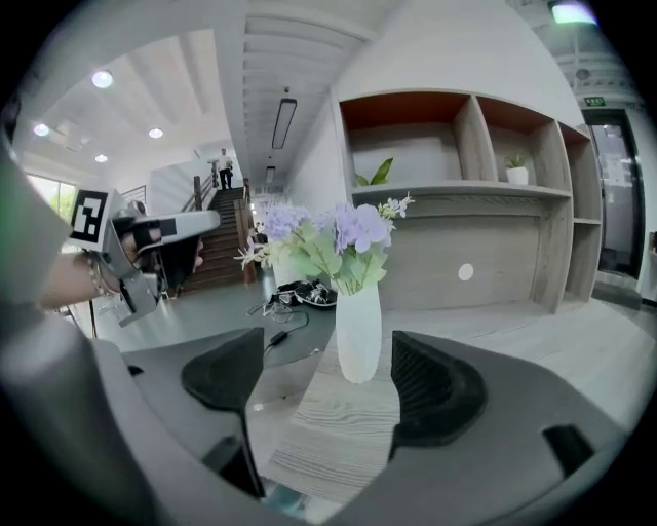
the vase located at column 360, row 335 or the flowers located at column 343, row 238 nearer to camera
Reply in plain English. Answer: The flowers are nearer the lens.
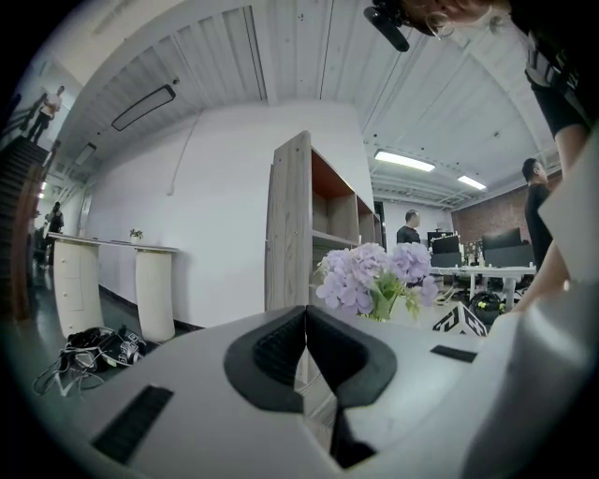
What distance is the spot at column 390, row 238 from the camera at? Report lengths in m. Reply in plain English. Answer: 3.575 m.
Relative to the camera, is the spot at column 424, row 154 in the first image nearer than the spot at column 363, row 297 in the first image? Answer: No
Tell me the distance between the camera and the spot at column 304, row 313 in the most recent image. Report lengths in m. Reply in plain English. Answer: The depth is 0.101 m.
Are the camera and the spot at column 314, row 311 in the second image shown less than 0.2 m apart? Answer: Yes
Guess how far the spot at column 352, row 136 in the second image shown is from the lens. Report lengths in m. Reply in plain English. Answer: Roughly 1.216 m.
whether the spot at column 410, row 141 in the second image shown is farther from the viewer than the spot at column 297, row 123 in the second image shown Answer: Yes
